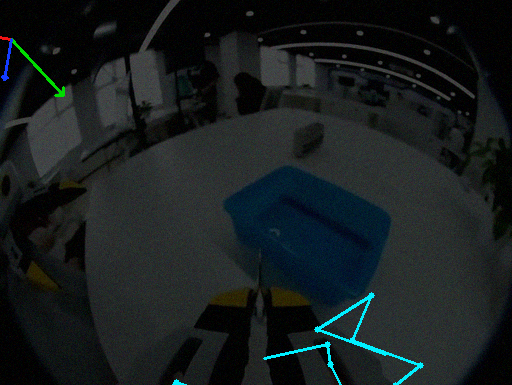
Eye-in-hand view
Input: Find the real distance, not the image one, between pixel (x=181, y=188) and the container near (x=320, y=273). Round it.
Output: ~29 cm
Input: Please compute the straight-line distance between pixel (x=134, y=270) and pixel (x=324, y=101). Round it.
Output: ~280 cm
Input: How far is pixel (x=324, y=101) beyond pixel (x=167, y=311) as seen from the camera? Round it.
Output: ~197 cm
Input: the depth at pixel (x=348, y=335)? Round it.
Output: ~11 cm
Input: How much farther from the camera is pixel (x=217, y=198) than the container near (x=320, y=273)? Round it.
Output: ~16 cm
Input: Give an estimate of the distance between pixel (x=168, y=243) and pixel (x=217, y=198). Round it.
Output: ~11 cm
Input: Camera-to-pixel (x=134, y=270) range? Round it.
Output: ~17 cm
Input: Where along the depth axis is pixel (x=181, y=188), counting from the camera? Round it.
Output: ~31 cm
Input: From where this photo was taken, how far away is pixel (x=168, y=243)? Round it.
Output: ~21 cm
